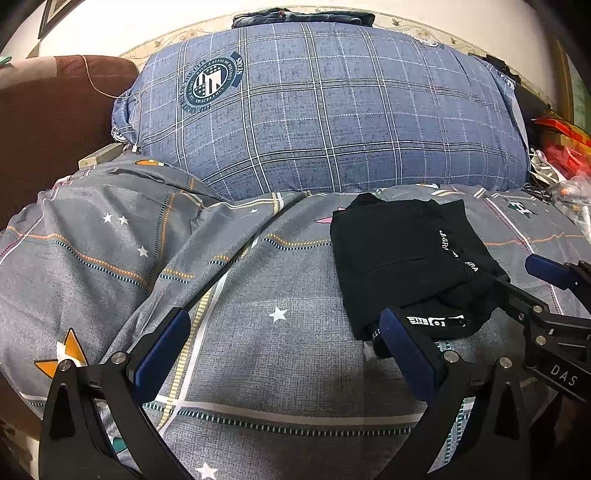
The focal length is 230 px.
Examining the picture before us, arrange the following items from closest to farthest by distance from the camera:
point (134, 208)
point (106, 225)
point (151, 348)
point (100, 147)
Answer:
1. point (151, 348)
2. point (106, 225)
3. point (134, 208)
4. point (100, 147)

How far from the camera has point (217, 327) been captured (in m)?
0.19

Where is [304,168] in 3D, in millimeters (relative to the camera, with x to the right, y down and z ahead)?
(42, -150, 451)

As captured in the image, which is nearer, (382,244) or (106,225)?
(382,244)

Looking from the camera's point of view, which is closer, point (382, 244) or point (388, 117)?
point (382, 244)

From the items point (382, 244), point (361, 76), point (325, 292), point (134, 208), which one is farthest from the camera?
point (361, 76)

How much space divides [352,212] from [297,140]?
262 millimetres

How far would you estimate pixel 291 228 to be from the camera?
0.31 metres

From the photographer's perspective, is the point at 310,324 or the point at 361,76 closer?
the point at 310,324

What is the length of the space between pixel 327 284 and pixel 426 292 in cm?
10.1

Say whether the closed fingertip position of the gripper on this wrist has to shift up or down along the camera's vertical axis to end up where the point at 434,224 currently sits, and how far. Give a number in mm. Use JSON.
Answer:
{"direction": "up", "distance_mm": 53}

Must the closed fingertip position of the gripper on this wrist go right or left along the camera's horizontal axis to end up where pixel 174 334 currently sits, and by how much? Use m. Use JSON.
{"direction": "left", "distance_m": 0.049}

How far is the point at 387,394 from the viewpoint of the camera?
12.5 centimetres

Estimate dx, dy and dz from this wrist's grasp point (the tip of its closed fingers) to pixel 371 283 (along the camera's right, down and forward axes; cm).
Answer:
(6.7, -0.3, 3.2)

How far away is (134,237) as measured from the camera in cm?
25.5

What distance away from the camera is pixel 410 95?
0.39m

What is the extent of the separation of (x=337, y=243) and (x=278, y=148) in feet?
0.95

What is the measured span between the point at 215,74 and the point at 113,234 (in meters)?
0.40

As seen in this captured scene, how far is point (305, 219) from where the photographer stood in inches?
13.27

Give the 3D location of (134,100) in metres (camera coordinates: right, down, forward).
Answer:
(-0.407, -0.384, 0.429)

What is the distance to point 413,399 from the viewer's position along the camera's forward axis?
0.381 ft

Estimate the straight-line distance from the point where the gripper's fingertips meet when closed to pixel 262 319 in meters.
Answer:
0.08

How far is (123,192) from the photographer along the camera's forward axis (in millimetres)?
286

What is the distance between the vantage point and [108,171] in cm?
32.6

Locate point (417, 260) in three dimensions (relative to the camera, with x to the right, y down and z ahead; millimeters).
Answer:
(109, 15, 164)

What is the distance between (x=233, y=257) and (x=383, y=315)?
0.21m

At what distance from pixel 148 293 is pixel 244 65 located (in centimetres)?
48.2
